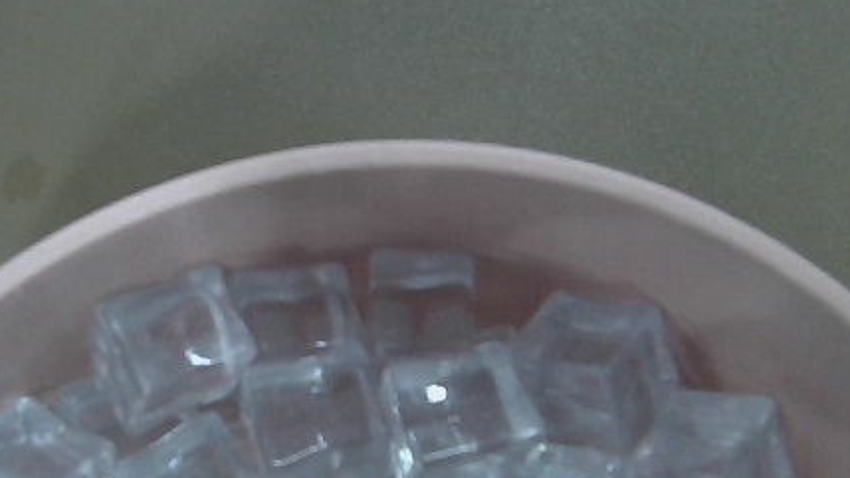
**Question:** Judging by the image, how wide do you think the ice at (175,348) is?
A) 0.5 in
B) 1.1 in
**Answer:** B

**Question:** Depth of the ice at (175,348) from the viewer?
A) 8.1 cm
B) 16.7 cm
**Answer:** B

